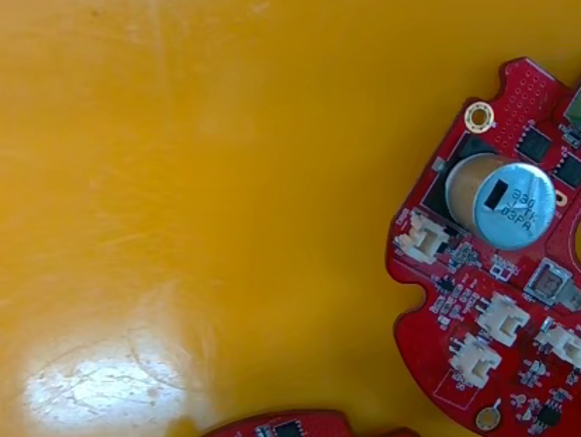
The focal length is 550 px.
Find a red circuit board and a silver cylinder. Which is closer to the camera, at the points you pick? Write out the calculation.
Red circuit board: pixel (428, 340), depth ≈ 11.9 cm
Silver cylinder: pixel (497, 200), depth ≈ 9.6 cm
Compare the depths: 9.6 < 11.9
Closer to the camera: silver cylinder
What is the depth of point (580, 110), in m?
0.109
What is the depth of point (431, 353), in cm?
12.0
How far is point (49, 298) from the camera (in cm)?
12.4
